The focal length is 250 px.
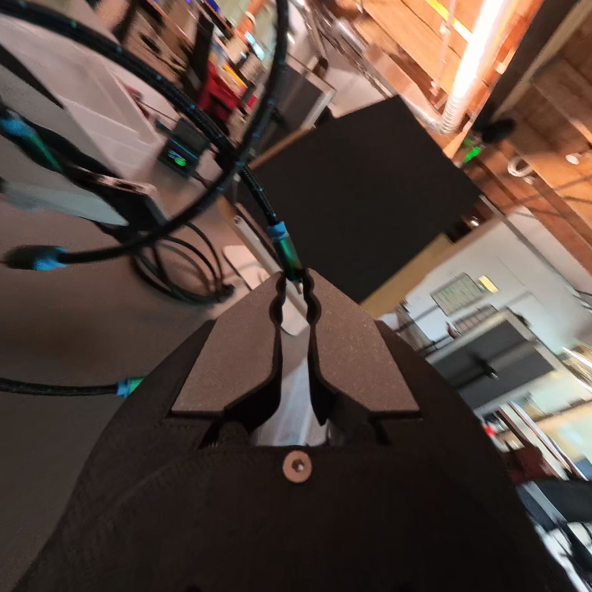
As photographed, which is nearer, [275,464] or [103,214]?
[275,464]

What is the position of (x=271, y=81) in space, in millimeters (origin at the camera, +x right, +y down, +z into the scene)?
(-11, -101, 117)

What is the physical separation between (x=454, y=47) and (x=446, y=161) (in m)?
5.291

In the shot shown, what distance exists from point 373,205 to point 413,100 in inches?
221.15

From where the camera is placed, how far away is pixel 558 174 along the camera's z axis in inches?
148.25

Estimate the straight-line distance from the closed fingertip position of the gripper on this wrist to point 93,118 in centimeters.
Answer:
31.5

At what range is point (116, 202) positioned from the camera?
19.0 centimetres

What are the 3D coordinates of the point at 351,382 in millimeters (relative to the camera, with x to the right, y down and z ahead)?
(16, 25, 72)

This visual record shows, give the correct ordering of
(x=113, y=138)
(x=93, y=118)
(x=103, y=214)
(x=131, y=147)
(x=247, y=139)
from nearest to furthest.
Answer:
(x=247, y=139) → (x=103, y=214) → (x=93, y=118) → (x=113, y=138) → (x=131, y=147)

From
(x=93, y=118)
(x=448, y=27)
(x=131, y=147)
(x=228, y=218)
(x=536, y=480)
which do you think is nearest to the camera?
(x=93, y=118)

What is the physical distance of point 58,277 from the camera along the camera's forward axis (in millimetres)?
241

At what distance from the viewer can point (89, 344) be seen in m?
0.224

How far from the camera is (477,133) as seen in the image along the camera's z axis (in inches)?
146.52

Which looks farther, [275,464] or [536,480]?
[536,480]

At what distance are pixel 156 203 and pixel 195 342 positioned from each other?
16.0 cm

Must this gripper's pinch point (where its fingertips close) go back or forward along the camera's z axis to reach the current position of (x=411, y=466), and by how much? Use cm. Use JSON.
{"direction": "back", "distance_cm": 10.3}

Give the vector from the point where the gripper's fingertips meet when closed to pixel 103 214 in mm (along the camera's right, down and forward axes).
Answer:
(-143, -47, 31)

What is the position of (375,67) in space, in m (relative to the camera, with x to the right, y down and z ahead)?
(1.473, -4.213, 4.589)

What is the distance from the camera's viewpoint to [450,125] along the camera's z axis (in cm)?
395.7

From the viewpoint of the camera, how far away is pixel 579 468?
3.989 metres

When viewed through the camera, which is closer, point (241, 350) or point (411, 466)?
point (411, 466)

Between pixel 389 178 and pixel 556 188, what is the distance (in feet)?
16.147

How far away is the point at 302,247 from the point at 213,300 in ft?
0.524

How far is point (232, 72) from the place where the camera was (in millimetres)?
2735

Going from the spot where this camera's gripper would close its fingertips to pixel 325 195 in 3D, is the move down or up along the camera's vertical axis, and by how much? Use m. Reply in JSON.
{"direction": "up", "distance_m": 0.156}

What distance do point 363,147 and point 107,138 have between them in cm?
39.8

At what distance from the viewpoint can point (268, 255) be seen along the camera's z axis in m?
0.388
